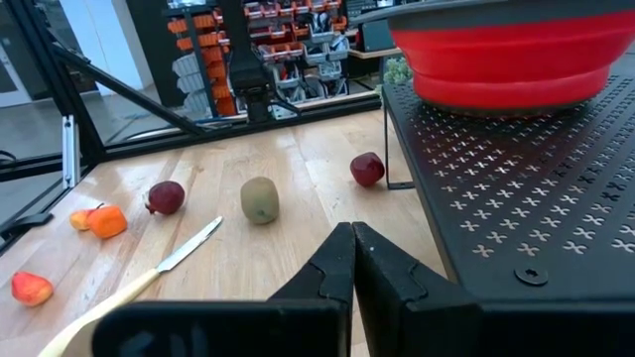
Q: In this image, which is closer: the point at (486, 119) or the point at (71, 149)?
A: the point at (71, 149)
B: the point at (486, 119)
A: B: the point at (486, 119)
Q: In this image, which is closer: the point at (492, 25) or the point at (322, 206)?
A: the point at (492, 25)
B: the point at (322, 206)
A: A: the point at (492, 25)
Q: In this image, which is closer: the point at (288, 44) or the point at (30, 84)?
A: the point at (30, 84)
B: the point at (288, 44)
A: B: the point at (288, 44)
Q: i need the depth for the point at (357, 41)
A: 482.1 centimetres
B: 1985.3 centimetres
C: 237.6 centimetres
D: 978.4 centimetres
A: C: 237.6 centimetres
Q: Please estimate how far the point at (71, 149) lies from the point at (322, 206).
A: 53.0 centimetres
B: 98.1 centimetres
A: A: 53.0 centimetres
